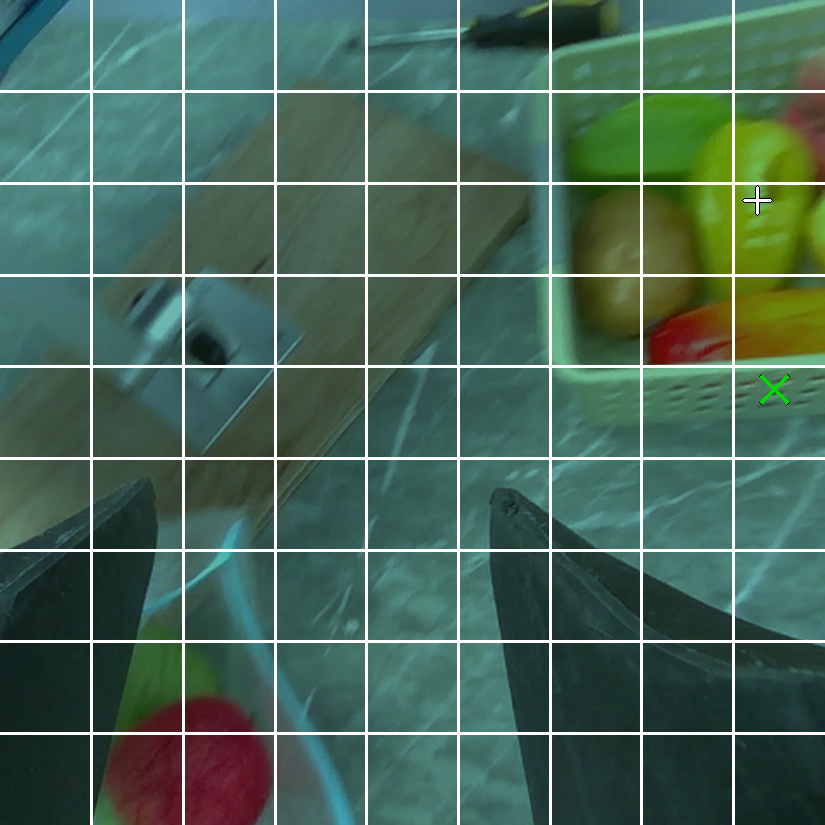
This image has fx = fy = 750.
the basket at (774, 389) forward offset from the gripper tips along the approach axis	15.1 cm
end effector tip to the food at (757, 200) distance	33.3 cm
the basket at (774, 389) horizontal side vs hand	right
